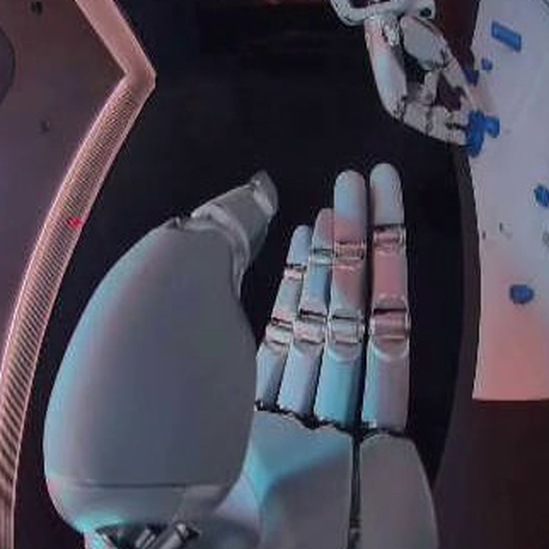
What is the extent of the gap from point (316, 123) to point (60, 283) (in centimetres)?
138.8

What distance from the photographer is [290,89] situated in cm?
96.7

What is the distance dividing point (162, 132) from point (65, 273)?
82.4 centimetres

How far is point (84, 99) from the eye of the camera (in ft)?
2.87

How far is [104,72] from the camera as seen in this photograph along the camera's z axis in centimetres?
100.4

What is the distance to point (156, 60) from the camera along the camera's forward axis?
133.1 cm

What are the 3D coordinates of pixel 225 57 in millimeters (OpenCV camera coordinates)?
(-260, -1106, 1191)

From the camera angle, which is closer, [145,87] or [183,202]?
[183,202]

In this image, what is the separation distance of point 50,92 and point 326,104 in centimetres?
144.7

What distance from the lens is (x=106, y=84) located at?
40.63 inches

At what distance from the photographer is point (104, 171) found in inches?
41.95

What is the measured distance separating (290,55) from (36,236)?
60.86 inches

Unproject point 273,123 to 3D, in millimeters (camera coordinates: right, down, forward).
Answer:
(11, -518, 918)

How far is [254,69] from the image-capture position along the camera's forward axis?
3.537 ft

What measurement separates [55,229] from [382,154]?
4.988 feet

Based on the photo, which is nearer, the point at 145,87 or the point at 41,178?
the point at 41,178

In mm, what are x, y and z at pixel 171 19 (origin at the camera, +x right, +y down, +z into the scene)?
(-602, -1354, 1047)

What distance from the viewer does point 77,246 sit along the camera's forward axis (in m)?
0.94

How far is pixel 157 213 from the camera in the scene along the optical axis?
88.6 centimetres

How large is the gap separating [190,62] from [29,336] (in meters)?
1.71
